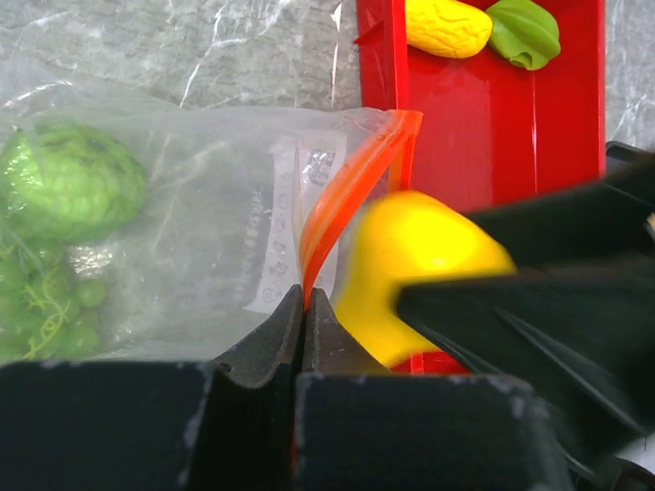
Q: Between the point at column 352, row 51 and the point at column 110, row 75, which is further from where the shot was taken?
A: point at column 352, row 51
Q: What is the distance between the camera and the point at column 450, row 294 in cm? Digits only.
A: 13.4
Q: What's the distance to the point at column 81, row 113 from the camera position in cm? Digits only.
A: 27.8
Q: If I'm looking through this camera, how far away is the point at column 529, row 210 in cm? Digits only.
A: 18.7
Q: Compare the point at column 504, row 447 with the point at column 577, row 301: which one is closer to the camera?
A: point at column 504, row 447
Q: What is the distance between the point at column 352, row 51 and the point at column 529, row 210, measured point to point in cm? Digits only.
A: 26.3
